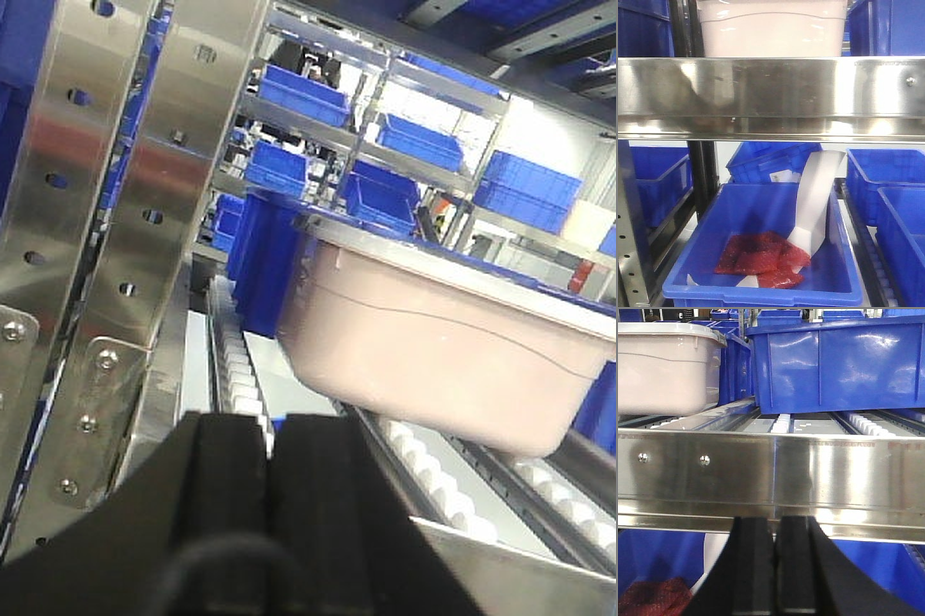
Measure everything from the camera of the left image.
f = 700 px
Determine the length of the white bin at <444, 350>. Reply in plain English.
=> The estimate for the length of the white bin at <444, 350> is 30.3 cm.
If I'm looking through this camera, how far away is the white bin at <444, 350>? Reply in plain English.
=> From the viewpoint of this photo, the white bin at <444, 350> is 61.3 cm away.
